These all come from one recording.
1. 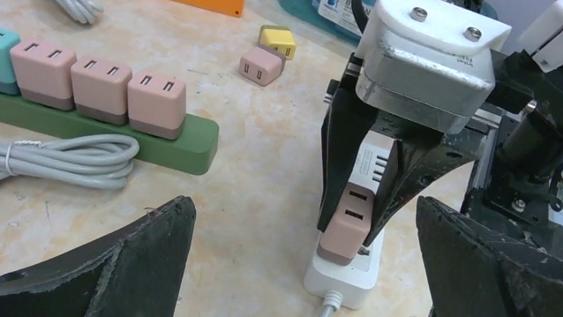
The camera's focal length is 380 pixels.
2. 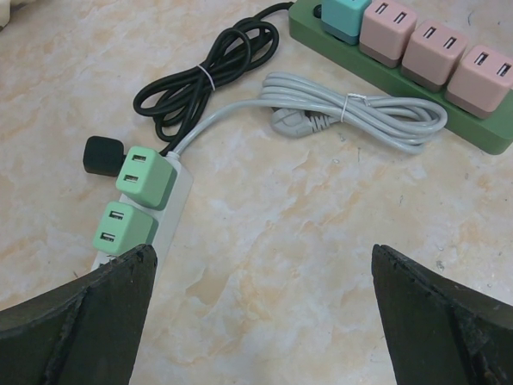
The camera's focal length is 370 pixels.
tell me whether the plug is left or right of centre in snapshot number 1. left
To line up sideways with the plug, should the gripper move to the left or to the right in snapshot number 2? right
